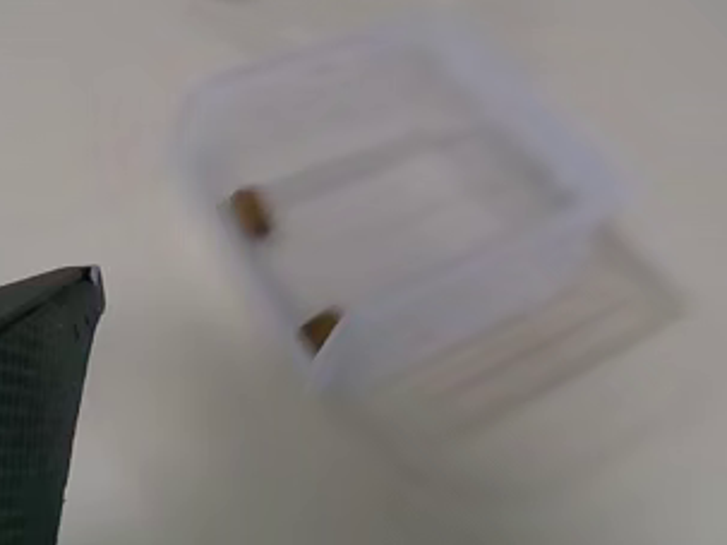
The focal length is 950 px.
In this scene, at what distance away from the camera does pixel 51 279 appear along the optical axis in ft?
0.315

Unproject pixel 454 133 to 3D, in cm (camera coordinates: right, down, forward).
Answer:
(3.4, -5.2, 34.7)

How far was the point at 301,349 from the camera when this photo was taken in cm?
28.1

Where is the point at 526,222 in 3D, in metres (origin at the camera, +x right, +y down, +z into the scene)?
(0.056, -0.017, 0.322)

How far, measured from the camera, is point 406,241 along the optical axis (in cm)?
31.3

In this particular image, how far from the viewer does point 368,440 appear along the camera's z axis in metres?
0.264

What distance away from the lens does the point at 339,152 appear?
33.6cm

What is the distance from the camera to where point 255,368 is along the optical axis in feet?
0.905

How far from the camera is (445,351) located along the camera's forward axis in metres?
0.286

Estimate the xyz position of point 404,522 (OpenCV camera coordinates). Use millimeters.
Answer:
(11, 64, 248)

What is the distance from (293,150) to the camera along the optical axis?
1.101ft

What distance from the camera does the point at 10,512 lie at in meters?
0.076
